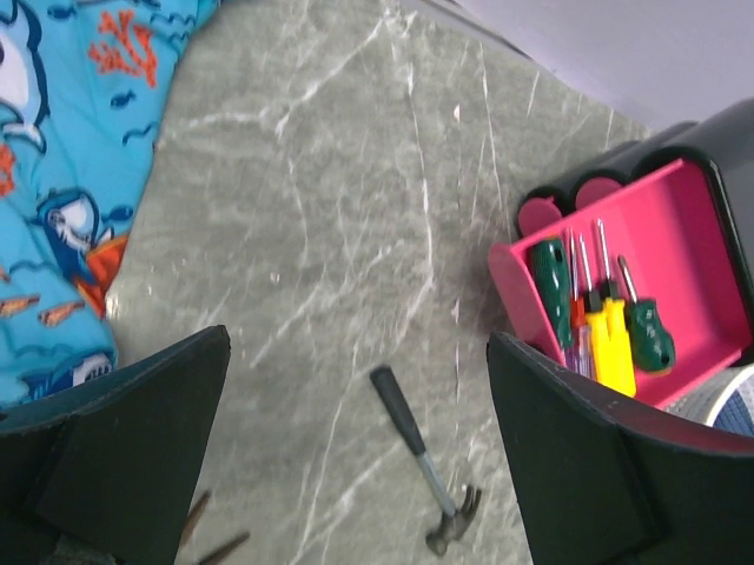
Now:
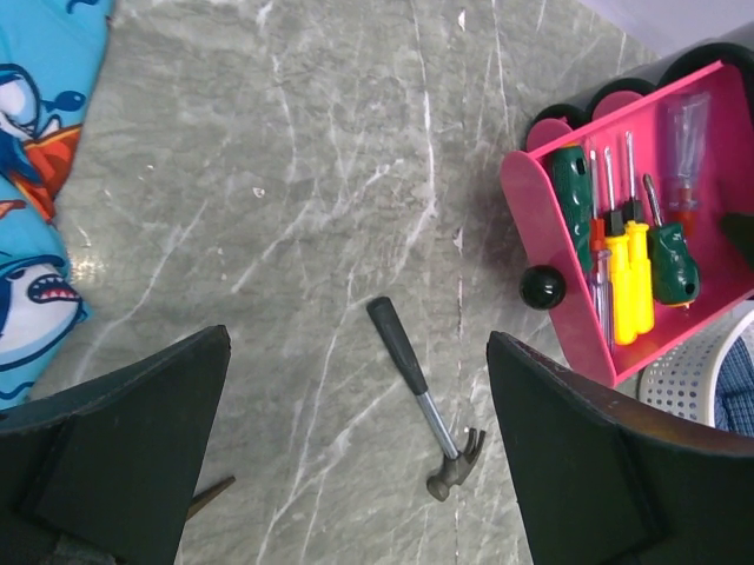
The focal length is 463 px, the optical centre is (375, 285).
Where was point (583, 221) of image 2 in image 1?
[563, 304]
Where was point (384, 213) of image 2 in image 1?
[386, 290]
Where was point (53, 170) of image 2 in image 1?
[106, 272]
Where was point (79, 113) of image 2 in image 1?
[128, 223]
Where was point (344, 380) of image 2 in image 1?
[349, 443]
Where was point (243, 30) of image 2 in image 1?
[263, 140]
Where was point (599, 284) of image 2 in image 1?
[580, 357]
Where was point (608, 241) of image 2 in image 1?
[588, 318]
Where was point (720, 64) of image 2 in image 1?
[681, 162]
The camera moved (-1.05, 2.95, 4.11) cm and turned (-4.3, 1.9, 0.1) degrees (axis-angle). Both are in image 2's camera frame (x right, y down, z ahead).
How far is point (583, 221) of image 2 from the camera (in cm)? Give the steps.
Match in image 1: (563, 304)
Lens distortion: small
Without the rotation = (563, 304) rotated by (4.3, -1.9, -0.1) degrees = (545, 269)
Shift in y = 269 − 221 = 48 px
Pixels from centre = 269 − 285 = -16 px
Depth = (focal length × move down − pixels from centre × move ahead) ÷ shift = (463 × 2.95 − (-16) × 4.11) ÷ 48 = (1365.85 − (-65.76)) ÷ 48 = 1431.61 ÷ 48 = 29.8 cm
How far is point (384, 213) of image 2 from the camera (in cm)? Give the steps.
Match in image 1: (386, 290)
Lens distortion: small
Without the rotation = (386, 290) rotated by (4.3, -1.9, -0.1) degrees = (371, 255)
Shift in y = 255 − 213 = 42 px
Pixels from centre = 255 − 285 = -30 px
Depth = (focal length × move down − pixels from centre × move ahead) ÷ shift = (463 × 2.95 − (-30) × 4.11) ÷ 42 = (1365.85 − (-123.3)) ÷ 42 = 1489.15 ÷ 42 = 35.5 cm
